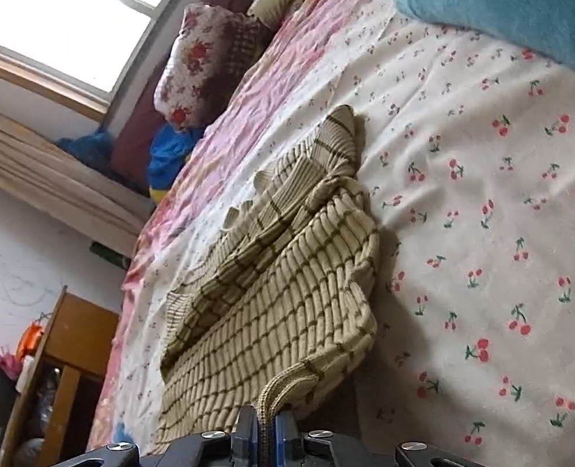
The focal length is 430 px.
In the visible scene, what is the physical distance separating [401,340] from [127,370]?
28.83 inches

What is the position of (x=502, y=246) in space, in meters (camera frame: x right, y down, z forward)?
(0.123, 0.003, 0.225)

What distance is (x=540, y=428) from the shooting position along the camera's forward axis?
0.155 m

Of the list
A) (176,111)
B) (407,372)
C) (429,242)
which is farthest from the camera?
(176,111)

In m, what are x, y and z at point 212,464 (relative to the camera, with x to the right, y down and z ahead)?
(-0.016, 0.051, 0.084)

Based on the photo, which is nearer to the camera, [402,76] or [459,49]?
[459,49]

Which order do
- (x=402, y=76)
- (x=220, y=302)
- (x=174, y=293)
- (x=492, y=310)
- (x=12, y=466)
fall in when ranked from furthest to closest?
(x=12, y=466), (x=174, y=293), (x=220, y=302), (x=402, y=76), (x=492, y=310)

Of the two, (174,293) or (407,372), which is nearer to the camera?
(407,372)

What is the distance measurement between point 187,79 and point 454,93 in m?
1.676

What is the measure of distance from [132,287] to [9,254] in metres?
1.494

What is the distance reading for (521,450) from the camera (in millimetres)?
157

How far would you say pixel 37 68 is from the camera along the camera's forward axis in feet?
7.788

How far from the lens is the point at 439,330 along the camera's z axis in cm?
23.3

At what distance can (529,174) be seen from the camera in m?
0.225

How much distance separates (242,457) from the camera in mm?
88

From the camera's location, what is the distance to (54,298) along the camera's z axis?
2216 millimetres

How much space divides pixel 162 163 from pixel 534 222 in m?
2.129

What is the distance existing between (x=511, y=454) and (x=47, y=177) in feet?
9.010

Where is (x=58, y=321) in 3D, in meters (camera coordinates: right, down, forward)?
(-0.956, 0.338, 1.587)

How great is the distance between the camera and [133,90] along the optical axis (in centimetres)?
242.0

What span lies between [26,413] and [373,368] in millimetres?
1542

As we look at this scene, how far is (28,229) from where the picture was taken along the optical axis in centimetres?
241.5

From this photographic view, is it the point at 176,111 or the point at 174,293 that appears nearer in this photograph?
the point at 174,293
